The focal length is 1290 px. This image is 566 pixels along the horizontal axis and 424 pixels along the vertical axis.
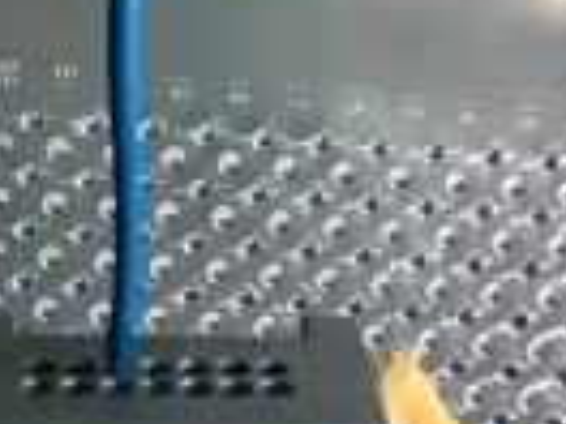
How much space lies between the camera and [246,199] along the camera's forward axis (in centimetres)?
45.4

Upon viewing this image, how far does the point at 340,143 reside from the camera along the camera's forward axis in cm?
45.1

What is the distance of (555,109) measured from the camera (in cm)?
45.7

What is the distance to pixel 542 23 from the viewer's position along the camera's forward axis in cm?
44.7

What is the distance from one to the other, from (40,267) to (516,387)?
0.18 metres

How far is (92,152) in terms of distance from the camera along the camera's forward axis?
44.3cm

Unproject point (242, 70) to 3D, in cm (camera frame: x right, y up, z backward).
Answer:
(-1.4, 4.8, -44.0)

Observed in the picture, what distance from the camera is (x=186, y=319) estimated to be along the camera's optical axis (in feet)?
1.53

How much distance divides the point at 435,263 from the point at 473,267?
1.5cm

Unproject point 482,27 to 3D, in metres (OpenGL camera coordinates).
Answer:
(0.066, 0.062, -0.445)

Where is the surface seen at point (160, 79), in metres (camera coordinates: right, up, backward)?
(-0.042, 0.045, -0.437)

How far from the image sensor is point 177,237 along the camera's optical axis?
0.46 meters

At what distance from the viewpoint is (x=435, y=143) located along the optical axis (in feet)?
1.49

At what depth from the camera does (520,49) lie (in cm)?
44.9

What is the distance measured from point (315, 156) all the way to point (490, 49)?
69mm
